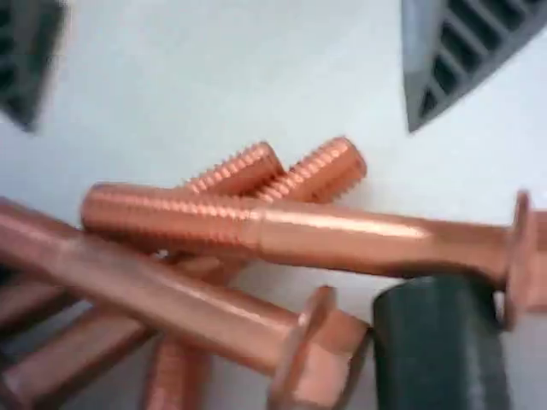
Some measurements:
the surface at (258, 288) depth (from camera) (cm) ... 17.9
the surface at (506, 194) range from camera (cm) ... 17.5
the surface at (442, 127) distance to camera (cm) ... 16.0
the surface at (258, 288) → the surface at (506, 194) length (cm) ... 12.0
